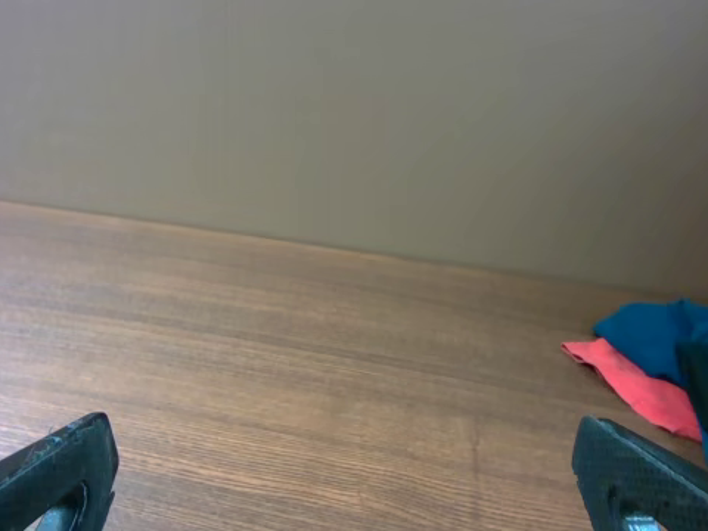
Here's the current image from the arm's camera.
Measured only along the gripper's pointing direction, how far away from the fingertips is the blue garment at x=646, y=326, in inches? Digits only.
12.3
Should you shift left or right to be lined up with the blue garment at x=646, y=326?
right
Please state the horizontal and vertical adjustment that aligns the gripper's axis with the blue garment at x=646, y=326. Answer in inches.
right: 10.7; down: 6.6
